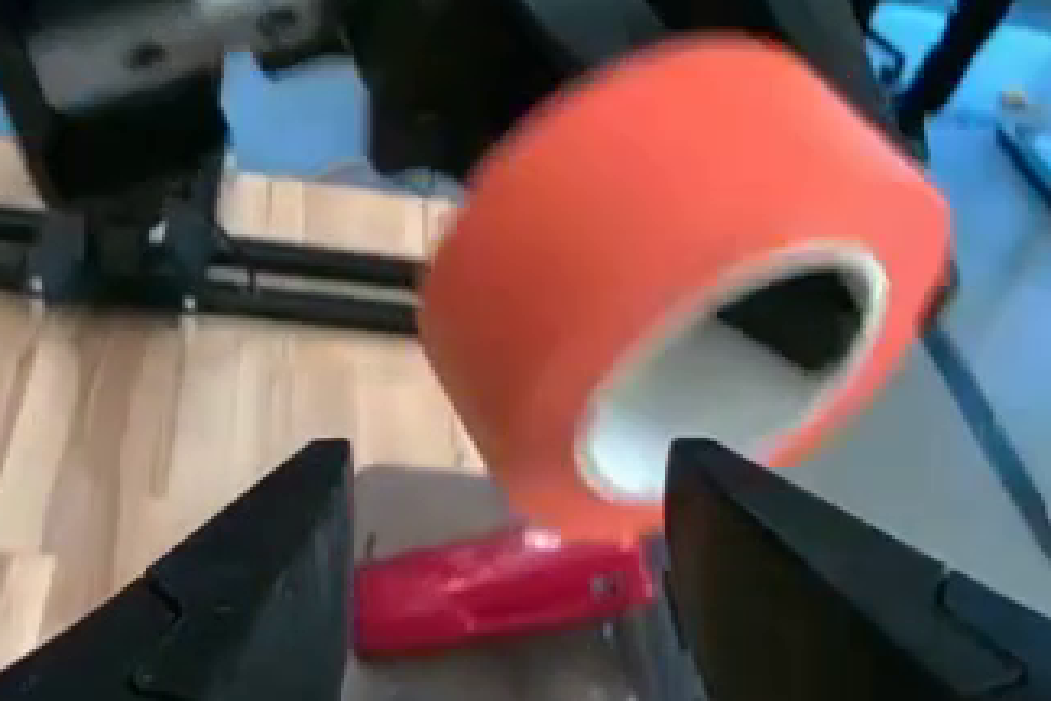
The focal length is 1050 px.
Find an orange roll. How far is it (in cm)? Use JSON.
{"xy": [689, 183], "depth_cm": 10.9}
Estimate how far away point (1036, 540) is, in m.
2.070
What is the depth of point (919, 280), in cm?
12.6
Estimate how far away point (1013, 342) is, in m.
2.589
